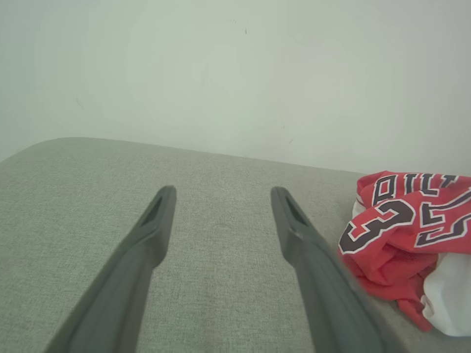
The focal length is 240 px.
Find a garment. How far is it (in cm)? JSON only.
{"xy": [433, 245], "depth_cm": 19.8}
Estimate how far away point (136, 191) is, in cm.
32.0
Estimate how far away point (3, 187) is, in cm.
30.4
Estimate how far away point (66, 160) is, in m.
0.380
